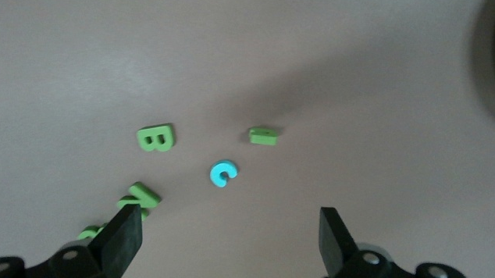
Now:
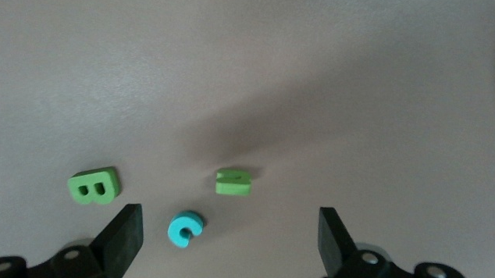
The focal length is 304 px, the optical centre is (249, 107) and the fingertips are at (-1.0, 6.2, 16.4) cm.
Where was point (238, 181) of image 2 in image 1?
[267, 135]
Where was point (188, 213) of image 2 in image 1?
[226, 161]
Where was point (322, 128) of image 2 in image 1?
[331, 98]
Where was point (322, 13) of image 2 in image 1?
[333, 10]
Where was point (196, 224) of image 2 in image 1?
[232, 169]
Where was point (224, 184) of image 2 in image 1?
[257, 136]
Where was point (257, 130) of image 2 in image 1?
[281, 98]
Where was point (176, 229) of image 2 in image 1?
[216, 173]
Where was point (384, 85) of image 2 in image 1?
[378, 66]
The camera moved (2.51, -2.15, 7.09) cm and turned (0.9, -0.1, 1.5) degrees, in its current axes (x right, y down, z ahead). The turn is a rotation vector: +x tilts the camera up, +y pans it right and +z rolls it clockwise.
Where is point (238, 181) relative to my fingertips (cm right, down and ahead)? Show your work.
Match in image 1: (267, 135)
Lens distortion: small
Without the rotation = (267, 135) rotated by (-0.9, 0.1, -1.5) degrees = (268, 139)
Shift in y = 139 - 181 = -42 px
Pixels from centre = 139 - 107 = 32 px
Depth = (focal length · move down - pixels from centre · move ahead) / shift = (304 · (-2.15) - 32 · 7.09) / (-42) = (-653.6 - 226.88) / (-42) = -880.48 / (-42) = 21.0 cm
Right of the camera = (x - centre x) · depth / focal length = (238 - 249) · 21.0 / 304 = -0.8 cm
Down from the camera = (y - centre y) · depth / focal length = (181 - 107) · 21.0 / 304 = 5.1 cm
From the fingertips = (right, down, depth) - fingertips = (-0.8, 5.1, 21.0) - (-1.0, 6.2, 16.4) = (0.2, -1.1, 4.6) cm
Between the fingers? no
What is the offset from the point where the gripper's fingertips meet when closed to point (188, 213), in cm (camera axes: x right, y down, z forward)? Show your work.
Match in image 1: (226, 161)
Lens distortion: small
Without the rotation = (226, 161) rotated by (-0.9, 0.1, -1.5) degrees = (228, 167)
Shift in y = 167 - 213 = -46 px
Pixels from centre = 167 - 107 = 60 px
Depth = (focal length · move down - pixels from centre · move ahead) / shift = (304 · (-2.15) - 60 · 7.09) / (-46) = (-653.6 - 425.4) / (-46) = -1079 / (-46) = 23.5 cm
Right of the camera = (x - centre x) · depth / focal length = (188 - 249) · 23.5 / 304 = -4.7 cm
Down from the camera = (y - centre y) · depth / focal length = (213 - 107) · 23.5 / 304 = 8.2 cm
From the fingertips = (right, down, depth) - fingertips = (-4.7, 8.2, 23.5) - (-1.0, 6.2, 16.4) = (-3.7, 2.0, 7.1) cm
Between the fingers? no
